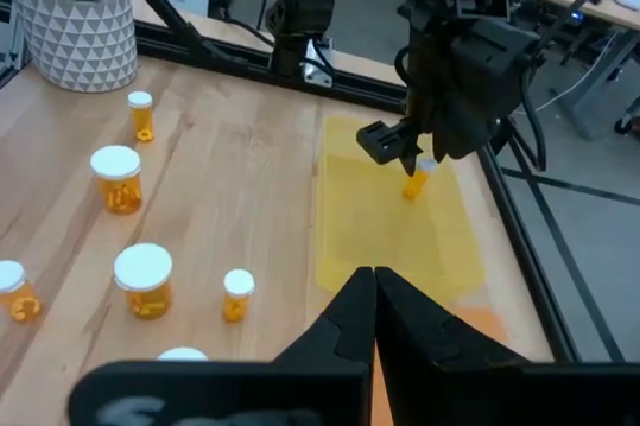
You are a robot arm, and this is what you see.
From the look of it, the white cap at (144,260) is 12.8 inches from the camera.
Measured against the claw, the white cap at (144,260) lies left.
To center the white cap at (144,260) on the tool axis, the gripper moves 6.8 inches to the left and 3.7 inches down.
